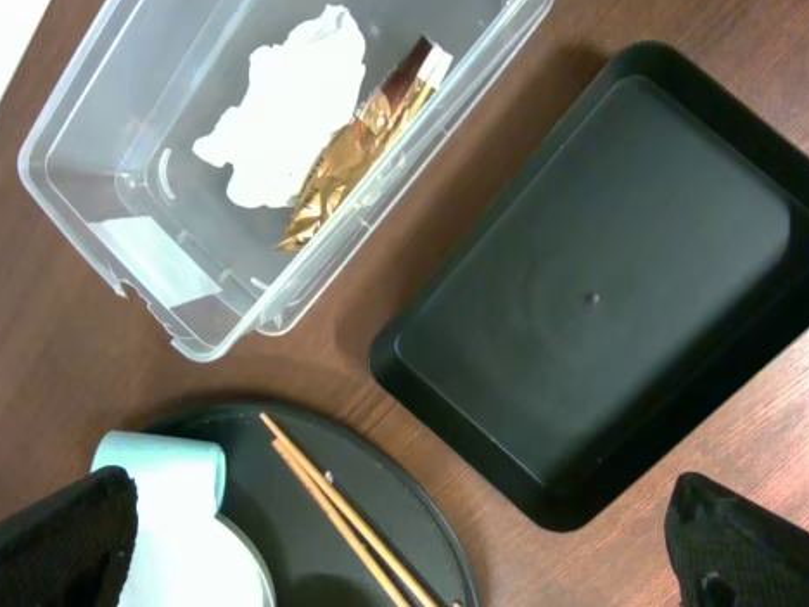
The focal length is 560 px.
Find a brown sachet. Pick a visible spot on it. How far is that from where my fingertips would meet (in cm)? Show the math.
Where the fingertips would meet: at (396, 499), depth ≈ 9.5 cm
Brown sachet: at (358, 146), depth ≈ 37.4 cm
Forward = object depth − fingertip depth = 37.4 − 9.5 = 27.9 cm
Right of the fingertips ≈ -2.6 cm
Down from the fingertips ≈ -13.3 cm
Straight-line distance = √(forward² + right² + down²) = √(27.9² + (-2.6)² + (-13.3)²) = 31.0 cm
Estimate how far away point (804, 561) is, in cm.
6.5
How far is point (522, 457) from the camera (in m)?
0.414
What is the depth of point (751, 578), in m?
0.074
